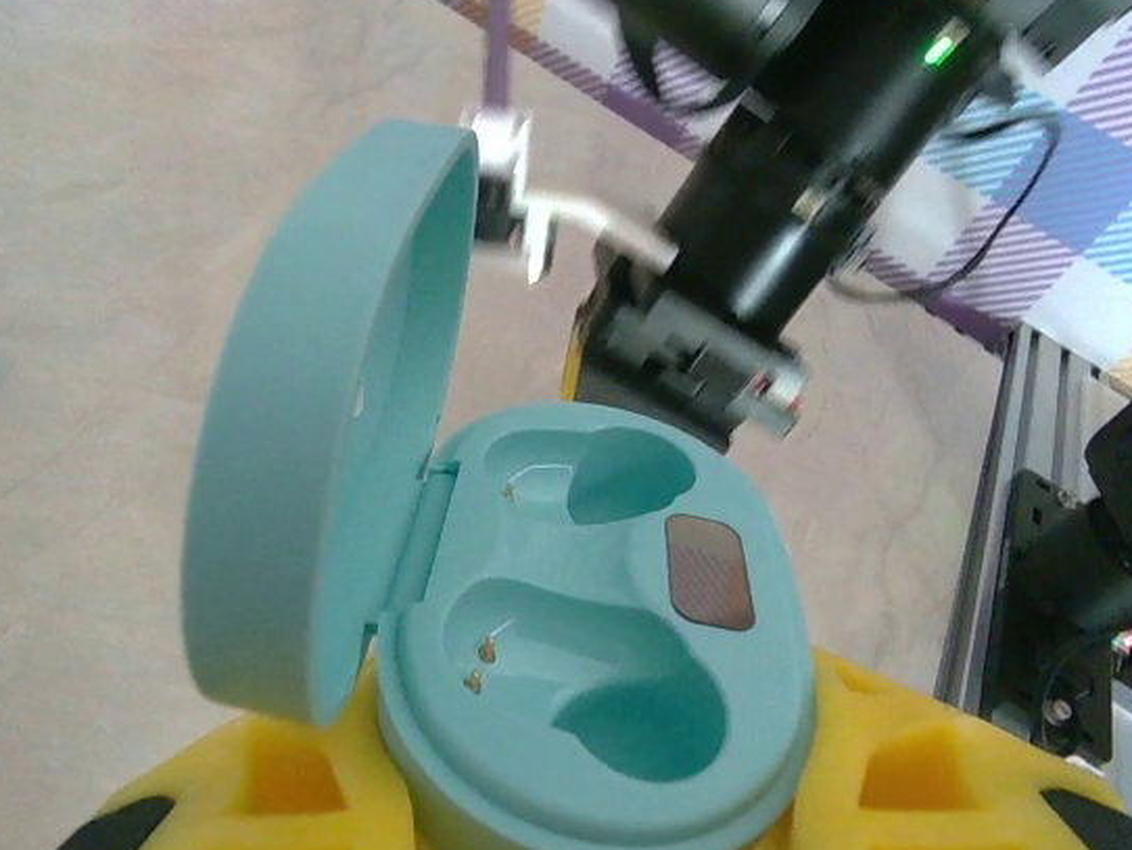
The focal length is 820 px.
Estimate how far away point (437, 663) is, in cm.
6.6
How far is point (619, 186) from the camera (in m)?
0.641
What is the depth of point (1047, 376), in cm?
67.9
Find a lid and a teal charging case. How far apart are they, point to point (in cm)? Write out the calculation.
Lid: at (326, 399), depth ≈ 5.3 cm
Teal charging case: at (569, 583), depth ≈ 7.7 cm
Gap in the image plane ≈ 2.3 cm
Depth gap = 7.7 - 5.3 = 2.4 cm
Straight-line distance = √(gap in the image plane² + depth gap²) = √(2.3² + 2.4²) = 3.3 cm
